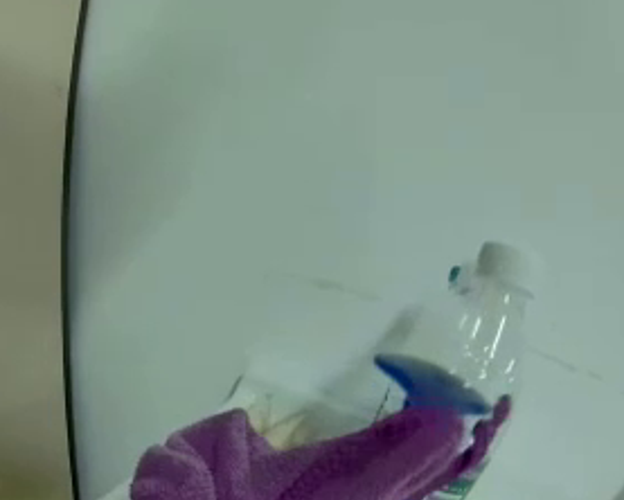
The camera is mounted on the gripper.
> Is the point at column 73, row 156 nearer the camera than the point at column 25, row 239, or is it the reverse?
point at column 25, row 239
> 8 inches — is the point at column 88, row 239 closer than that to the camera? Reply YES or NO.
NO.
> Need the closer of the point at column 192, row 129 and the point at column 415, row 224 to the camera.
point at column 415, row 224
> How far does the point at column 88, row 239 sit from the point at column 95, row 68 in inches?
11.2
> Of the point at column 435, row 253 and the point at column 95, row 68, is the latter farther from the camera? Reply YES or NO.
YES.
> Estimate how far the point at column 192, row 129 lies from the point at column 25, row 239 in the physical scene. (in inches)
10.9
